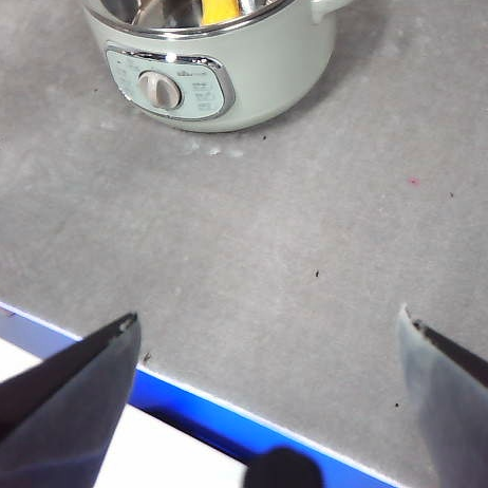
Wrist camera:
If the handle were dragged vertically to the bottom of the photo, would the bottom-left quarter contain it? no
To shove the handle toward the middle of the image, which side of it do you press on, right or left? right
